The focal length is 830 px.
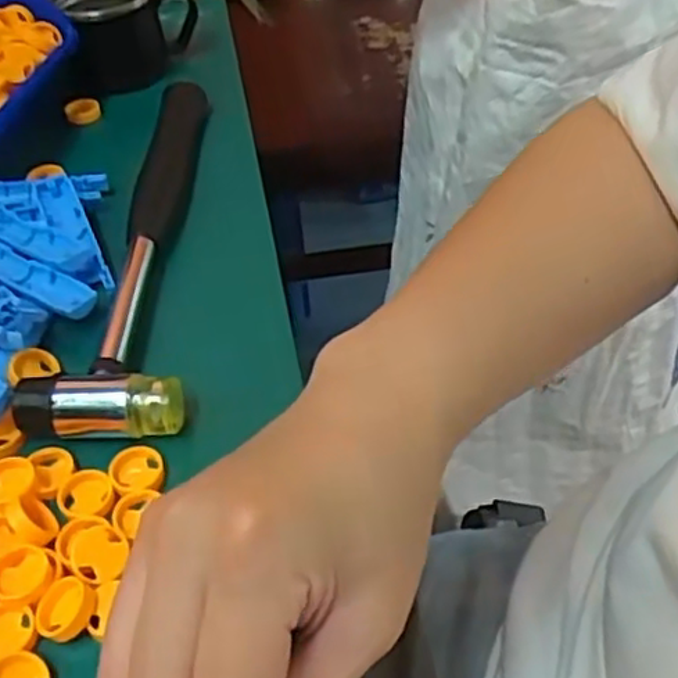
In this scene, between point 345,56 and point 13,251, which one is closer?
point 13,251

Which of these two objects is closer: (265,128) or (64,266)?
(64,266)

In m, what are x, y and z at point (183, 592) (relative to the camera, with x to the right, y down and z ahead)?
(-0.038, 0.063, 0.206)

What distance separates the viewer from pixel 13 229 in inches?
15.25

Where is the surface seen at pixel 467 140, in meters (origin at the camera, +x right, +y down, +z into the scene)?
(0.085, -0.130, 0.545)

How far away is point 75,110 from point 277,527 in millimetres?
352

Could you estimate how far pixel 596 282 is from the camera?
321 mm

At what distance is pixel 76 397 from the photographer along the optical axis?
1.030ft

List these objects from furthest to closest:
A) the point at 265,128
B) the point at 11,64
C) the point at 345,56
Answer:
1. the point at 345,56
2. the point at 265,128
3. the point at 11,64

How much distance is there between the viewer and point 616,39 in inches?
18.72

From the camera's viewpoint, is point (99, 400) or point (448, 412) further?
point (99, 400)

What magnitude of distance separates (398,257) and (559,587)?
450 mm

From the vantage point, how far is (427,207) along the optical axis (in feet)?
2.216

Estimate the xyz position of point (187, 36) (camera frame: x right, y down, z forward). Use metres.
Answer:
(-0.094, -0.188, 0.517)

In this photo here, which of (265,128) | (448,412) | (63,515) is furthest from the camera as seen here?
(265,128)

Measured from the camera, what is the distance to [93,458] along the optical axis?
0.321 metres

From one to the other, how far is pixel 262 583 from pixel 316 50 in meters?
0.948

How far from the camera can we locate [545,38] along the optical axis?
1.532ft

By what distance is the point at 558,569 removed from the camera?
37.5cm

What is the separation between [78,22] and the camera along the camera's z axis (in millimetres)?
460

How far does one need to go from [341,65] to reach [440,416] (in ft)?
2.900

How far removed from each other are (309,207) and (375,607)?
1300mm

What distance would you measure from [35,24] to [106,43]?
0.128ft
